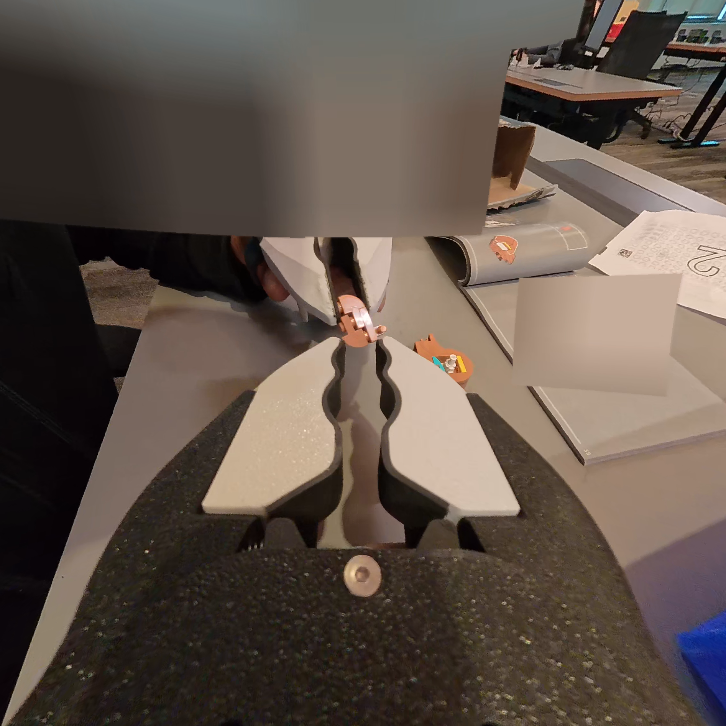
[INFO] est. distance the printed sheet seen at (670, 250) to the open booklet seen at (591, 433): 0.28 meters.
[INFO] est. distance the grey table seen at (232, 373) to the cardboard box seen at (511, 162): 0.52 meters.
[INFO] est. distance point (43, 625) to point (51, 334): 0.15 meters.
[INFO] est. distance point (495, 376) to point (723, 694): 0.17 meters.
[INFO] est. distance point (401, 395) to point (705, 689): 0.19 meters.
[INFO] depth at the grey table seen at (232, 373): 0.24 meters.
